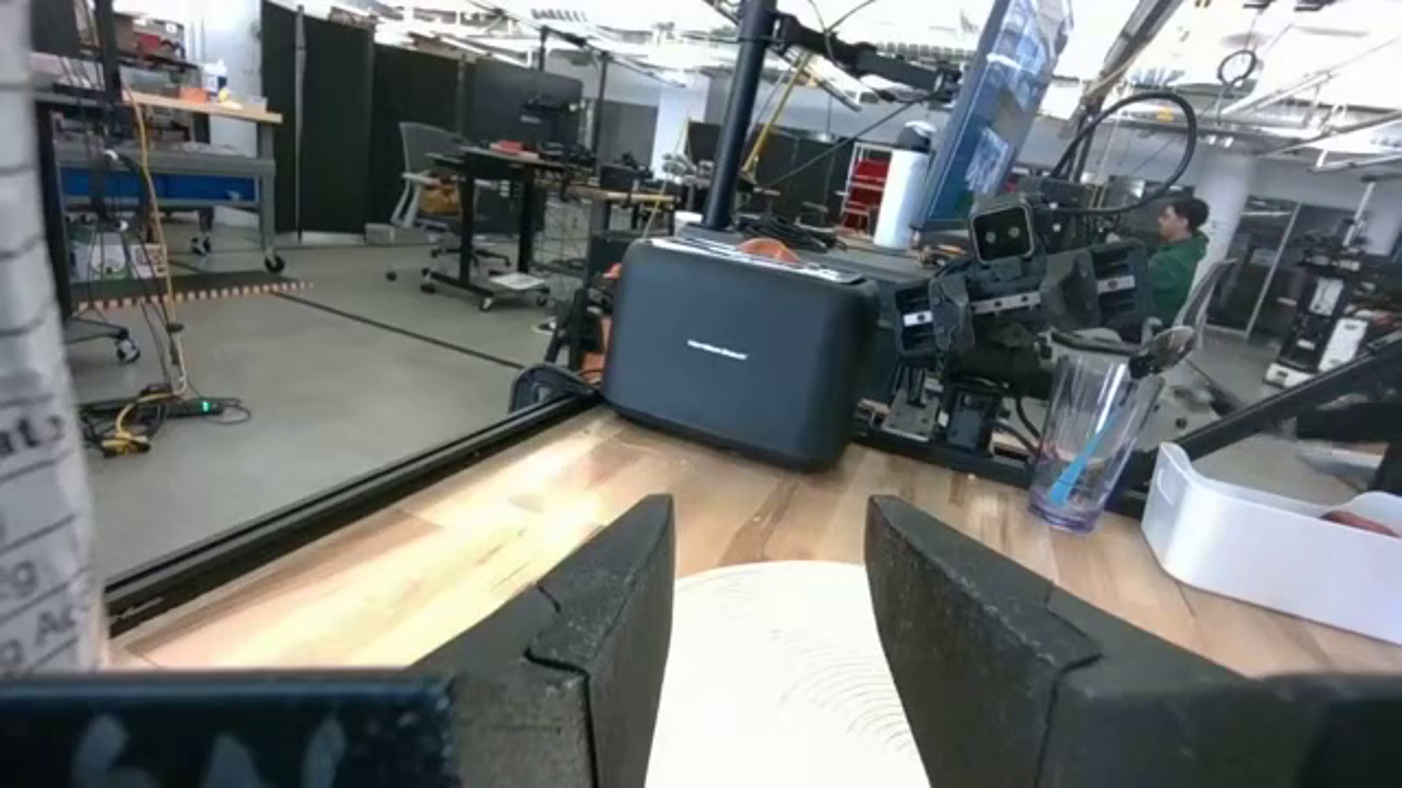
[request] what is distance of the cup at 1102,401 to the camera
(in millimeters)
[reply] 592 millimeters or so.
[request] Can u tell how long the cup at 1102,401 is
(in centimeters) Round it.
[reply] I'd put the cup at 1102,401 at 16 centimeters.
